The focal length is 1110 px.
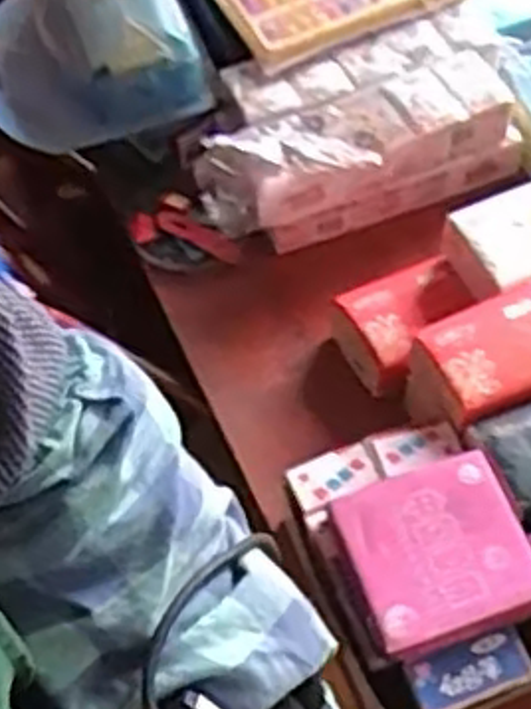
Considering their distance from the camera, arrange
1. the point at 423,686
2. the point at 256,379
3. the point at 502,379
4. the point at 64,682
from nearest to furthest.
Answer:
1. the point at 64,682
2. the point at 423,686
3. the point at 502,379
4. the point at 256,379

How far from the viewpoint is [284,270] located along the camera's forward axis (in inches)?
40.48

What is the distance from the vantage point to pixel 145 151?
108.1 centimetres

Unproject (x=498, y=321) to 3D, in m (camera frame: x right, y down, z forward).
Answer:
(0.185, -0.026, 0.878)

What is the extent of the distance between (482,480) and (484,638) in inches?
4.60

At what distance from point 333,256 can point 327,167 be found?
3.79 inches

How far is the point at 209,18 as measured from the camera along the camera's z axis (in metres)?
1.086

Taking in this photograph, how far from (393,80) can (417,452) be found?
36.9 centimetres

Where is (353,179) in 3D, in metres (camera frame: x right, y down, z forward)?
(0.078, -0.153, 0.986)

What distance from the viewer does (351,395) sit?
0.956 meters

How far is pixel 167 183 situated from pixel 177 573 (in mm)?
714

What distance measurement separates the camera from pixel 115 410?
0.411 meters

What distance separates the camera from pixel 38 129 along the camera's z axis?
104.3 centimetres

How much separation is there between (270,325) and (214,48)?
29.2cm

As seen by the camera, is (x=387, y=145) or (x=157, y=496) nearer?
(x=157, y=496)

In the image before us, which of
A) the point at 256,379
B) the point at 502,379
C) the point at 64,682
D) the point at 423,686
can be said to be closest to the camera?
the point at 64,682

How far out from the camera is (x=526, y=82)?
1.037 metres

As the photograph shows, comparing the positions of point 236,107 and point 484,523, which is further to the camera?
point 236,107

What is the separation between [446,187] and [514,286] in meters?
0.190

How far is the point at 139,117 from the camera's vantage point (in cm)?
103.6

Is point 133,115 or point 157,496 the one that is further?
point 133,115

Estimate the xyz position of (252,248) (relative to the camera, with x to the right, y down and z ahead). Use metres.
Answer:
(-0.011, -0.096, 1.027)

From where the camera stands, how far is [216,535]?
1.488 ft
